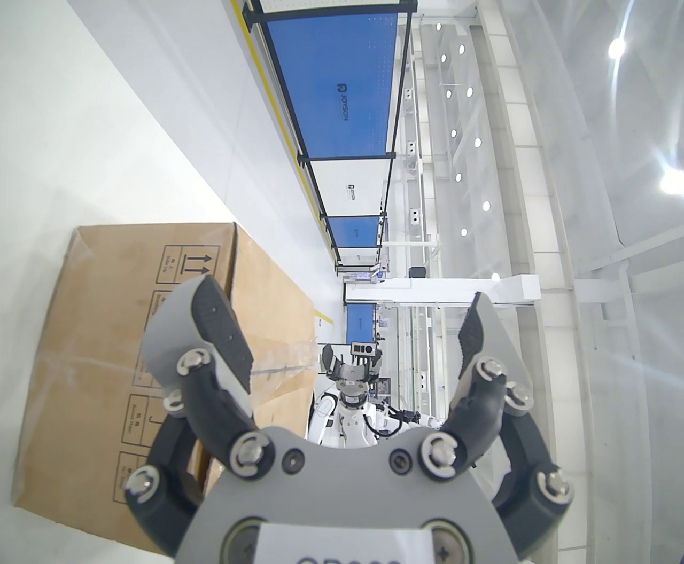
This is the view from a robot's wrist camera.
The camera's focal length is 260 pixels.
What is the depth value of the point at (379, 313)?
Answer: 7.167 metres
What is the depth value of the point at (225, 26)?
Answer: 1.422 metres
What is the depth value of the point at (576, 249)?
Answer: 3.798 metres
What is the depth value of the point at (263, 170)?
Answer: 2.071 metres
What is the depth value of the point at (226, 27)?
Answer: 1.431 metres
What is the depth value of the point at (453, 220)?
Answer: 6.225 metres
